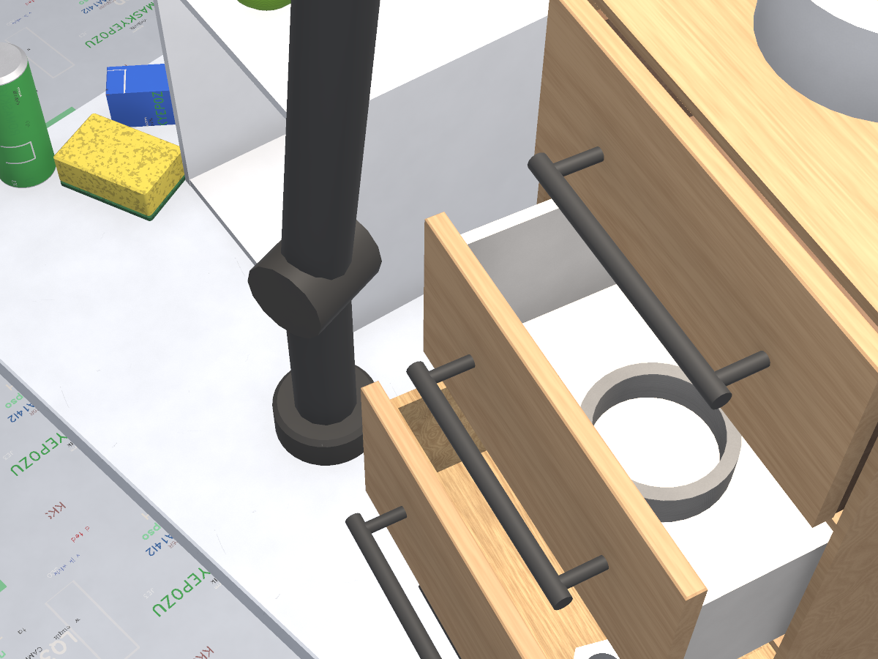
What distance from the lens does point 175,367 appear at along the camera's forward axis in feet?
3.979

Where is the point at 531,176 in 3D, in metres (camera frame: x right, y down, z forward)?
(0.078, -0.129, 1.236)

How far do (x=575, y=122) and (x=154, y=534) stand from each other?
4.155ft

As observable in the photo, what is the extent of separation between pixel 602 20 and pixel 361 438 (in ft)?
1.724

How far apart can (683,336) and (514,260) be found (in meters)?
0.210

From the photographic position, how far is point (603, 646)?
2.937 ft

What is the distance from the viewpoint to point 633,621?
28.76 inches

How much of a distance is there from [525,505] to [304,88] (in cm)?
26.8

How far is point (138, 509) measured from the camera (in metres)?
1.891

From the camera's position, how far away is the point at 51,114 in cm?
231.3

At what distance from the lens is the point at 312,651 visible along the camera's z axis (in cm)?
106.4

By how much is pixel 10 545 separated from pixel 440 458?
41.30 inches

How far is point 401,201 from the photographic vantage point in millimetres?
1149

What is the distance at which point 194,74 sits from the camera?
4.067ft

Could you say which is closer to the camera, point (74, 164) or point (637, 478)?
point (637, 478)

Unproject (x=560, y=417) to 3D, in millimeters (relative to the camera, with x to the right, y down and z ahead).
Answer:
(59, 43, 717)

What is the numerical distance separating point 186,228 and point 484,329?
595 millimetres

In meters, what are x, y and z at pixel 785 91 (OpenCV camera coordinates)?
(0.154, -0.106, 0.653)

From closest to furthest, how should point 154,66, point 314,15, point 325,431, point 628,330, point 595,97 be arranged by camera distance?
point 595,97, point 314,15, point 628,330, point 325,431, point 154,66

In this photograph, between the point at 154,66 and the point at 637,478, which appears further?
the point at 154,66

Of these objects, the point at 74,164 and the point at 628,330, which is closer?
the point at 628,330

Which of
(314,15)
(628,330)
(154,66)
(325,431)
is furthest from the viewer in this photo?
(154,66)

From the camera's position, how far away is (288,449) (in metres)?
1.157
